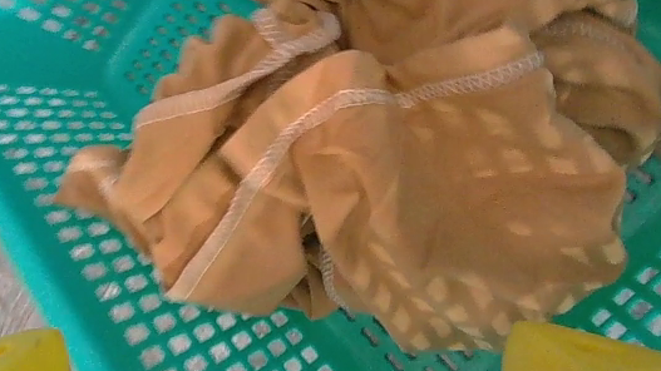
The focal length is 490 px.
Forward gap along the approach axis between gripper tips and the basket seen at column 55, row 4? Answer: About 22.2cm along the axis.
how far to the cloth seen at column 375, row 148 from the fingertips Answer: Approximately 7.7cm.
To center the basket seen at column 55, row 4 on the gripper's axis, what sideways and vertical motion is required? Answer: It's 12.9cm to the left and 3.6cm up.
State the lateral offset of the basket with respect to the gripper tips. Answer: Best guess: 12.9cm to the left.
